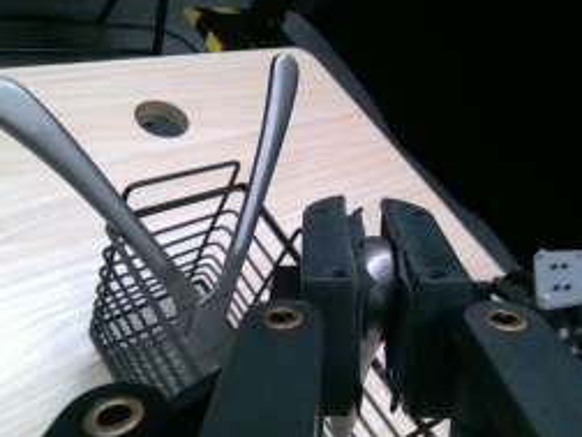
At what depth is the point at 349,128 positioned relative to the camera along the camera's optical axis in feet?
1.865

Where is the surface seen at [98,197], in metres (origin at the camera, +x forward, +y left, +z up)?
(0.217, 0.081, 0.009)

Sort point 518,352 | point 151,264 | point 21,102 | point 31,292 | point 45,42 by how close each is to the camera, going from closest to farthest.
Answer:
point 518,352
point 21,102
point 151,264
point 31,292
point 45,42

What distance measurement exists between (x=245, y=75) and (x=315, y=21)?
1.238m

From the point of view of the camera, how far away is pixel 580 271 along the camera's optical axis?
0.325 metres

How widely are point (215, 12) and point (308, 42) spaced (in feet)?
1.182

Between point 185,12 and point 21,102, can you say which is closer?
point 21,102

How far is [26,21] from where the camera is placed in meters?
1.403

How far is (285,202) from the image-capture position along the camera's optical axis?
46.2 cm

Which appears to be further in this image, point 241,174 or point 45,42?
point 45,42

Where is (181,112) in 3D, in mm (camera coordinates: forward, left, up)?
(486, 104, 102)

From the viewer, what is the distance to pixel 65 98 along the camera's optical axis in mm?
445

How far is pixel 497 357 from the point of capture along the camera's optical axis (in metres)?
0.062

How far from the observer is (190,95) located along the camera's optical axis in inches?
19.92

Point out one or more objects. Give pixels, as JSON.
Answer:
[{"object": "basket", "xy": [162, 297]}]

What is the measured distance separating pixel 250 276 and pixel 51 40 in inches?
50.55

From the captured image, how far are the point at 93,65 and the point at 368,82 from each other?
45.67 inches

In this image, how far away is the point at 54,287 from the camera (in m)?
0.338
